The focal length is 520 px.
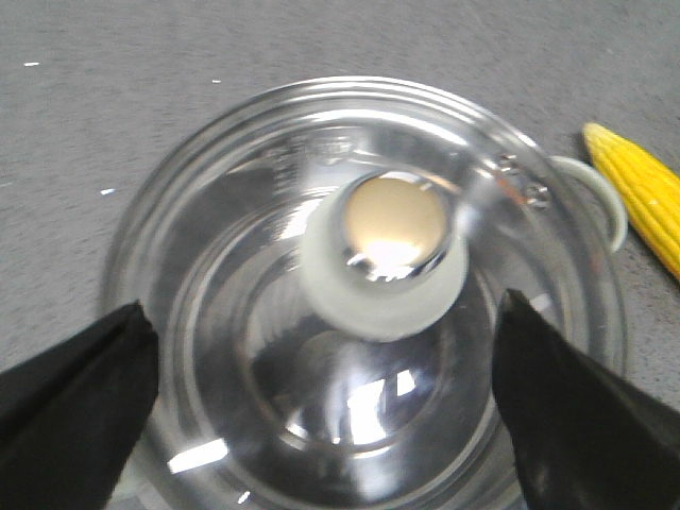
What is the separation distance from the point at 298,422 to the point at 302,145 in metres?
0.152

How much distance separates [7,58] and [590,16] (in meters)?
0.568

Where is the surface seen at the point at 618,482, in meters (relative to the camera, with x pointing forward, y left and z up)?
(0.071, -0.037, -0.034)

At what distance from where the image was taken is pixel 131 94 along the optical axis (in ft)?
1.480

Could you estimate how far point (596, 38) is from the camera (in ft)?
1.769

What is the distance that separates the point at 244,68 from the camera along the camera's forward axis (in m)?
0.476

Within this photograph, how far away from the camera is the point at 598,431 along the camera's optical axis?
76mm

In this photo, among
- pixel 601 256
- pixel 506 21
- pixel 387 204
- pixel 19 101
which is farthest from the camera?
pixel 506 21

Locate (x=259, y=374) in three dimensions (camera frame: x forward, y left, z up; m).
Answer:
(0.289, 0.045, -0.079)

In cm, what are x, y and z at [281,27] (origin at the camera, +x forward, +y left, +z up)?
(50.6, 5.8, 19.8)

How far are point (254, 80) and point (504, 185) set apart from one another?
27.3 cm

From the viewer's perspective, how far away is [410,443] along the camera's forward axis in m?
0.274

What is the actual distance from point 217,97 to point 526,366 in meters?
0.413

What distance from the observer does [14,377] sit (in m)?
0.075

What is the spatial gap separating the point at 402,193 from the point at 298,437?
15.0cm

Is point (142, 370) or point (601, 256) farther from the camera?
point (601, 256)

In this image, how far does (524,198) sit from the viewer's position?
0.918ft

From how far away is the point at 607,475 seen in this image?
7.3 centimetres

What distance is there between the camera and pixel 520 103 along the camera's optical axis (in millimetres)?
487

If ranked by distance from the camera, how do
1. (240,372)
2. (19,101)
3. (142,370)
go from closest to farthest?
(142,370) < (240,372) < (19,101)

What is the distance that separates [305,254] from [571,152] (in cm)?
34.4

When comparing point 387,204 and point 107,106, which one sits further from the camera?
point 107,106

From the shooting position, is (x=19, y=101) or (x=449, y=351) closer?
(x=449, y=351)
